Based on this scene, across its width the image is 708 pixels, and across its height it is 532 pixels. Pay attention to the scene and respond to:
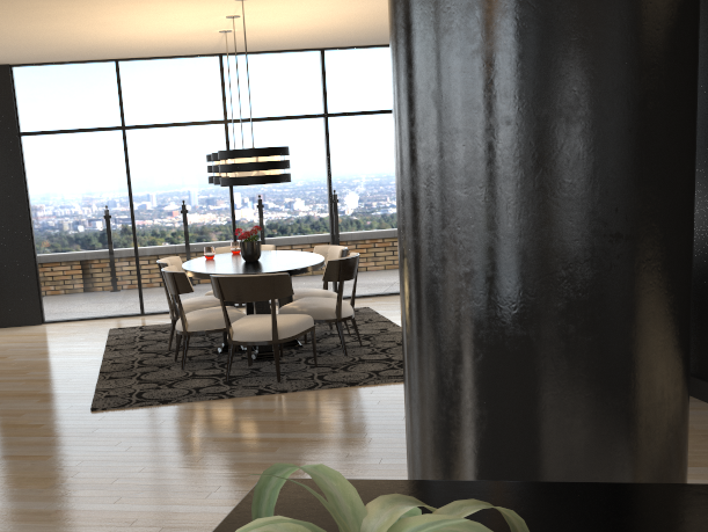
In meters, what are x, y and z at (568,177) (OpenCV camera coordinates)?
(0.49, -0.20, 2.44)

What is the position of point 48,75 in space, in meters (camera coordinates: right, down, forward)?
(-3.23, -1.99, 11.05)

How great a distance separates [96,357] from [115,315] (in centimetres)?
247

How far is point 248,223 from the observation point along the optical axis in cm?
1155

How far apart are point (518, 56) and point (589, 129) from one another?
24 centimetres

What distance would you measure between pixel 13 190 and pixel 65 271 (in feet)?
3.31

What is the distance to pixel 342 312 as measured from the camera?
8.28 meters

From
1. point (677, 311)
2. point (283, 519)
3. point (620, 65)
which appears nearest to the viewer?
point (283, 519)

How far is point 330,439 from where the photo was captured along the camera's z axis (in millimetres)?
5797

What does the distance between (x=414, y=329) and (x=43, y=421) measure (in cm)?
469

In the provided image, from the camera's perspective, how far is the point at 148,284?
1141 centimetres

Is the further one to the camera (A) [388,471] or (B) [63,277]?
(B) [63,277]

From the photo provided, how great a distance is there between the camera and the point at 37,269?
11.1m

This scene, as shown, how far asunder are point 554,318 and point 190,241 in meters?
9.28

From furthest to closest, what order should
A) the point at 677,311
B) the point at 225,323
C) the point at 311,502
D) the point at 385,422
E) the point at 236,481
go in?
the point at 225,323 → the point at 385,422 → the point at 236,481 → the point at 677,311 → the point at 311,502

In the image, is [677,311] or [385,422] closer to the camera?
[677,311]

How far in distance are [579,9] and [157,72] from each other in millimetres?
9320

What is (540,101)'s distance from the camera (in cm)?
241

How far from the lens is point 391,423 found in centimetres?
610

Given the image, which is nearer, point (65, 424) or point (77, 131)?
point (65, 424)

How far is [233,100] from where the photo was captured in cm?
1141

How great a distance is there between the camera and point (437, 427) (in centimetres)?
254

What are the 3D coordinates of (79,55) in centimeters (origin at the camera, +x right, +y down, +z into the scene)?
(-276, -209, 1053)
